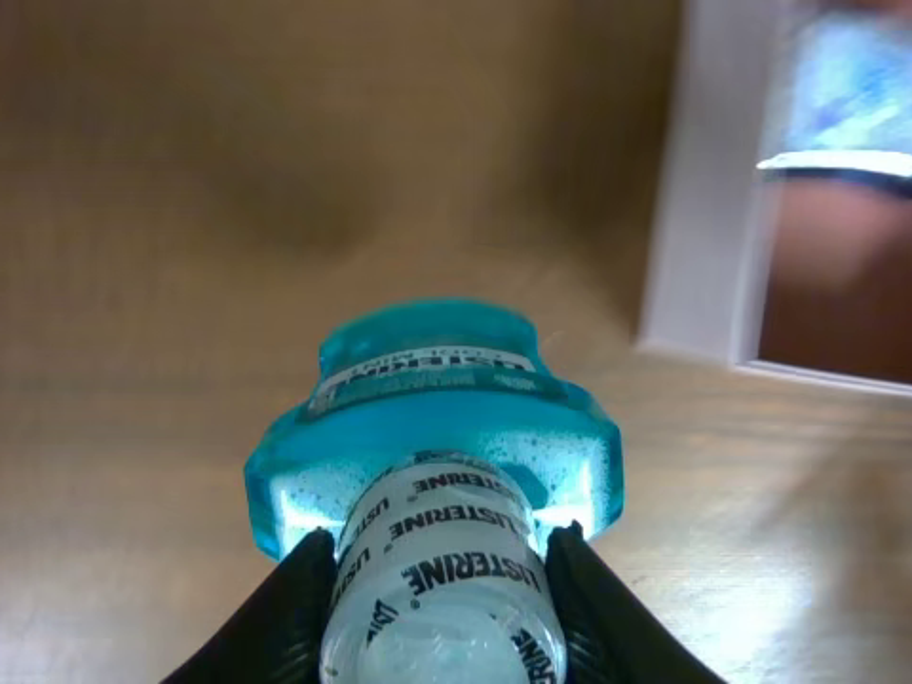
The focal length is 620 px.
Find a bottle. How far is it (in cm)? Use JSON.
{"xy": [422, 510], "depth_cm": 8.5}
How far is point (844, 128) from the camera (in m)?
0.273
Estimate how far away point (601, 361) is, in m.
0.319
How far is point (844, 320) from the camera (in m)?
0.326
